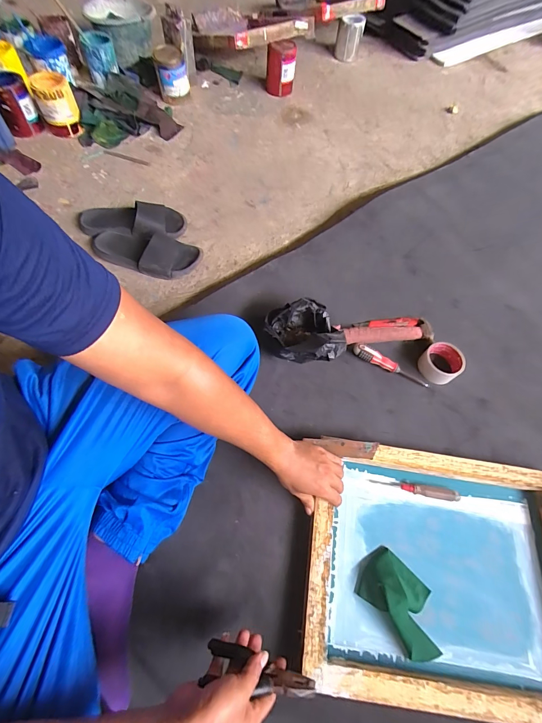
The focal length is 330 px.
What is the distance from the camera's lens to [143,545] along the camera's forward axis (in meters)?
0.530

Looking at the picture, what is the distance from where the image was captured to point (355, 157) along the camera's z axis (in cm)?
108.8

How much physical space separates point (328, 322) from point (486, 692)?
0.651 m

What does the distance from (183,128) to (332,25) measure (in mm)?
686

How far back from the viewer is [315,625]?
51.1 cm

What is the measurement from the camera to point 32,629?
37.4cm

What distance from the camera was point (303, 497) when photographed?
580 millimetres

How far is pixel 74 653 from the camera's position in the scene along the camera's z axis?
0.407m

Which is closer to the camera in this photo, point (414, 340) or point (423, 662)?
point (423, 662)

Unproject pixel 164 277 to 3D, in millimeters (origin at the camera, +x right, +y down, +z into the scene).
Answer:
(-266, -210, 829)

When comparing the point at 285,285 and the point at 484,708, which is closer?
the point at 484,708

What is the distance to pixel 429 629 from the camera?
1.778 feet

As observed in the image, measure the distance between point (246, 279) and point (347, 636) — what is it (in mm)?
735

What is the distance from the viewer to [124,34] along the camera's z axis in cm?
101.8

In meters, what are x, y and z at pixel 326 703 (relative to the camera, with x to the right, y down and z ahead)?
(0.085, 0.521, 0.505)

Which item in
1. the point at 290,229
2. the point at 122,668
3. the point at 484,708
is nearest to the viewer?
the point at 122,668

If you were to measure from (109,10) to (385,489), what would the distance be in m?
1.542

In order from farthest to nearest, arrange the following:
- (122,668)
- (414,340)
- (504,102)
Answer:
(504,102) → (414,340) → (122,668)

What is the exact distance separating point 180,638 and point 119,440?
0.322 m

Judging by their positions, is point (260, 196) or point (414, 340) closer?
point (414, 340)

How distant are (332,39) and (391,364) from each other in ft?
4.381

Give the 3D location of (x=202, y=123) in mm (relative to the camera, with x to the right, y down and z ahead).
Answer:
(-225, -776, 1083)

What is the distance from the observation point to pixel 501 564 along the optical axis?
23.57 inches
